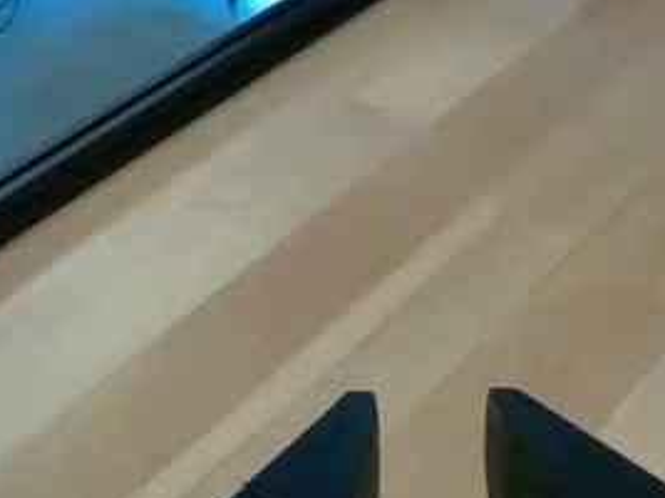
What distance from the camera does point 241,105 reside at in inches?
15.50

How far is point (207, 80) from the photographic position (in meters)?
0.392

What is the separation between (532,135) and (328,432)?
0.271 m

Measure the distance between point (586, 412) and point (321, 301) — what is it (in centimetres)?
10.0

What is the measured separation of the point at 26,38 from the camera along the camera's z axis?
250.1cm

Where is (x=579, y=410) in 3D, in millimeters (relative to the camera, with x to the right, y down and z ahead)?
(74, 48, 238)

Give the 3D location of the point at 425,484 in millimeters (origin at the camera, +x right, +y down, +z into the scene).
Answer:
(27, 68, 228)

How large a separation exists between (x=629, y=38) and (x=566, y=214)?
0.419 ft

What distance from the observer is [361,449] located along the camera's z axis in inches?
3.33

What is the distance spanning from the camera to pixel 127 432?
259 millimetres

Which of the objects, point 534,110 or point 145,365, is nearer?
point 145,365

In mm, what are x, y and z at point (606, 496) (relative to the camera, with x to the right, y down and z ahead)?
(25, 23, 72)

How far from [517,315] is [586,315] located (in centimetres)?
2.2

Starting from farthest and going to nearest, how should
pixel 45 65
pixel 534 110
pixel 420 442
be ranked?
1. pixel 45 65
2. pixel 534 110
3. pixel 420 442

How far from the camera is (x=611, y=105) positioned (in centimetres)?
34.5

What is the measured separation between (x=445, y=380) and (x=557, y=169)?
11.2cm

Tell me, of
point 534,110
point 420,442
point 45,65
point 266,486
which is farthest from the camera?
point 45,65

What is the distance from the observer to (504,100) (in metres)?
0.360

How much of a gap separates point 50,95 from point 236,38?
1977 millimetres

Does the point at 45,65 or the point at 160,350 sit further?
the point at 45,65

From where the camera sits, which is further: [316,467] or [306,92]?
[306,92]

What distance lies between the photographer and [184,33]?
7.762 feet

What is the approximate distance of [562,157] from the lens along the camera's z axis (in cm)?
32.6
